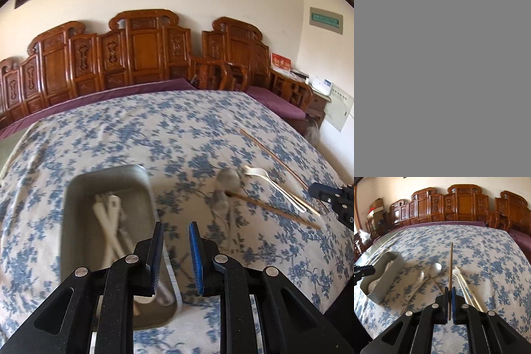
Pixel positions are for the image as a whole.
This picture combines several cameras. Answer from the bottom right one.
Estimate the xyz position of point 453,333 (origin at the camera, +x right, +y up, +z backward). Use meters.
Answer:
(0.019, -0.140, -0.129)

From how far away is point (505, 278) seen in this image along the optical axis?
0.204 metres

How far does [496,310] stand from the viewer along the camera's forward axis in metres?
0.144

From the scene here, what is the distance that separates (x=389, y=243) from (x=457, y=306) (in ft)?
2.238

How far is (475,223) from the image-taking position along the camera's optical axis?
97.7 cm

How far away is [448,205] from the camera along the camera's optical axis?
1.048m

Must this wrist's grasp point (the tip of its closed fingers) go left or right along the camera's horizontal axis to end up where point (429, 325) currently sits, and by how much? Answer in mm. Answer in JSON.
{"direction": "left", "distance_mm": 23}

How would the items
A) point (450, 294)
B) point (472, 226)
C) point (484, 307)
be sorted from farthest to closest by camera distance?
point (472, 226), point (484, 307), point (450, 294)

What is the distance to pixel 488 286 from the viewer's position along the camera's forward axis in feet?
0.649

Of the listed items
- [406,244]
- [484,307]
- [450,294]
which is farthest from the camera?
[406,244]

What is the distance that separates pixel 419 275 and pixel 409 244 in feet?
0.882

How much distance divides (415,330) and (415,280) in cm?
20.3

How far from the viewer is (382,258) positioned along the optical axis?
30.8 centimetres

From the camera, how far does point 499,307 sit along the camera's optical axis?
0.148m

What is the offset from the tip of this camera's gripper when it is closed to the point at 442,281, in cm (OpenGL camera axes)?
(-1.2, -0.4, -10.7)

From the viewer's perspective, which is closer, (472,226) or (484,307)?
(484,307)

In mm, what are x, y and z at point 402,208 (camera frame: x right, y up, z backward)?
(-855, 1160, -1293)

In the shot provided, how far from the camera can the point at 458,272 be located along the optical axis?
0.740 feet

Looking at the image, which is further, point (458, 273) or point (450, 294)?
point (458, 273)

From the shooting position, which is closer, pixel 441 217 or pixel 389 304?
pixel 389 304

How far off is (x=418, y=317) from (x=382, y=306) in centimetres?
21.9

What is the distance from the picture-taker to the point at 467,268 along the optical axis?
0.852ft

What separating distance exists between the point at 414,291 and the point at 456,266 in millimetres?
147

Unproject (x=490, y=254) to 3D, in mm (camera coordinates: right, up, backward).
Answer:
(189, 45, -294)

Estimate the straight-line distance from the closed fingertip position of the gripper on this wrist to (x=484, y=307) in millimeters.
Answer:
106

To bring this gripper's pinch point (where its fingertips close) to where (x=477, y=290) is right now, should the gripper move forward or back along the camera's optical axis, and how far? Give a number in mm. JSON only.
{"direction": "forward", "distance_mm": 69}

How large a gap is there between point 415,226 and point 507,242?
1.355 metres
